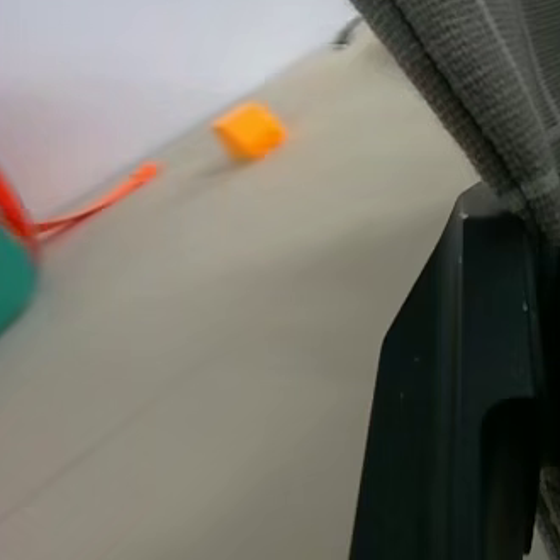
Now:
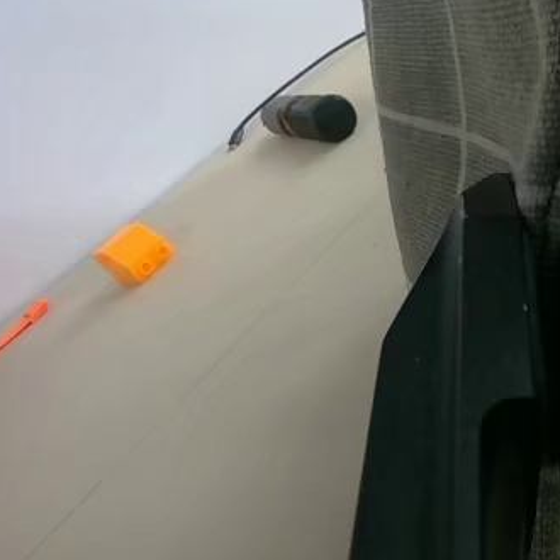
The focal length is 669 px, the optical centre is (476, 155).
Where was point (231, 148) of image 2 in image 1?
[339, 47]
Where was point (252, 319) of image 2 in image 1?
[380, 207]
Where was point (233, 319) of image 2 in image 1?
[359, 205]
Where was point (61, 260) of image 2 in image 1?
[169, 129]
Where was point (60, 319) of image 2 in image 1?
[170, 183]
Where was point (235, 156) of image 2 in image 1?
[343, 55]
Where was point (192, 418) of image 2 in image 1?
[326, 288]
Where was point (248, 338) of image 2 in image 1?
[378, 224]
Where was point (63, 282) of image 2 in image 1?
[169, 150]
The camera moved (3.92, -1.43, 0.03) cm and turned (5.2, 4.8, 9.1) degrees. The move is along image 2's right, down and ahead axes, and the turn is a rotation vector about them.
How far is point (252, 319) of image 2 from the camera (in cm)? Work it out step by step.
Same point in image 1: (380, 207)
Lens distortion: small
Corrected for the turn = (380, 207) rotated by (-5.2, -4.8, -9.1) degrees = (335, 289)
Parallax in x = 335 − 252 = 83 px
Pixels from centre = 335 − 476 = -141 px
Depth = (focal length × move right − pixels from centre × move ahead) ÷ parallax = (669 × 3.92 − (-141) × 0.03) ÷ 83 = (2622.48 − (-4.23)) ÷ 83 = 2626.71 ÷ 83 = 31.6 cm
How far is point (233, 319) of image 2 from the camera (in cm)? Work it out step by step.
Same point in image 1: (359, 205)
Lens distortion: small
Corrected for the turn = (359, 205) rotated by (-5.2, -4.8, -9.1) degrees = (313, 291)
Parallax in x = 313 − 233 = 80 px
Pixels from centre = 313 − 476 = -163 px
Depth = (focal length × move right − pixels from centre × move ahead) ÷ parallax = (669 × 3.92 − (-163) × 0.03) ÷ 80 = (2622.48 − (-4.89)) ÷ 80 = 2627.37 ÷ 80 = 32.8 cm
